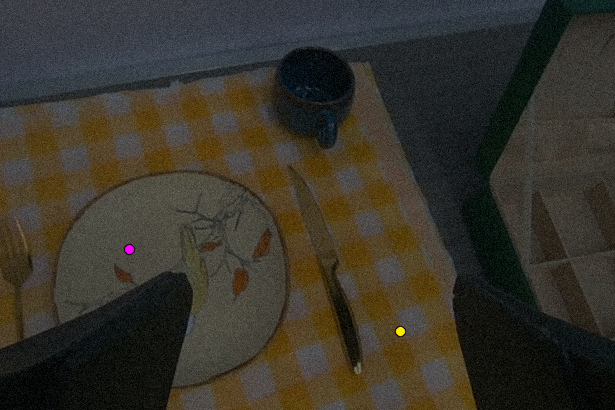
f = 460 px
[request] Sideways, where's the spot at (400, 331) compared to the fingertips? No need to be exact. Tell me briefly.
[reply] 7 centimeters to the right, more or less.
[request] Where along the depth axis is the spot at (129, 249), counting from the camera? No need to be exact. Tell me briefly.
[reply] Around 41 centimeters.
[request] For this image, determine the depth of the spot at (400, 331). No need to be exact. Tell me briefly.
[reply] Roughly 42 centimeters from the viewpoint.
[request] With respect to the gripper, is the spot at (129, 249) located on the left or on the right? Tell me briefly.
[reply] Looks like left.
